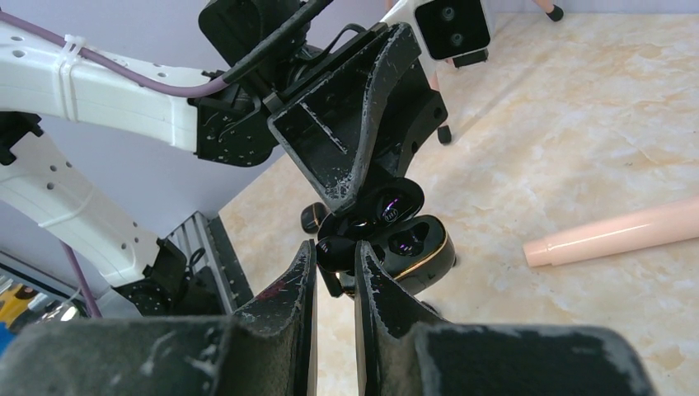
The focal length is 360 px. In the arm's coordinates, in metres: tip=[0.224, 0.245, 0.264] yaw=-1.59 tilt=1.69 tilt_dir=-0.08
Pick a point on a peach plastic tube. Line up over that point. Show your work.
Peach plastic tube: pixel (663, 224)
Spot straight below the gripper: (340, 249)
Gap right in the image ~ 0.198 m
Gap up in the image ~ 0.113 m
Image right, in the arm's axes = (cos(yaw), sin(yaw)) = (cos(-1.59), sin(-1.59)) = (-0.019, -1.000)
Image up, in the arm's axes = (-sin(yaw), cos(yaw)) = (1.000, -0.019)
Move = gap right * image right + gap up * image up = 0.198 * (-0.019, -1.000) + 0.113 * (1.000, -0.019) = (0.109, -0.200) m
New position = tip + move = (0.224, 0.245) + (0.109, -0.200) = (0.333, 0.045) m
Length of the move = sqrt(0.109**2 + (-0.200)**2) = 0.228 m
Lined up already (within 0.02 m)? 0.228 >= 0.02, so no
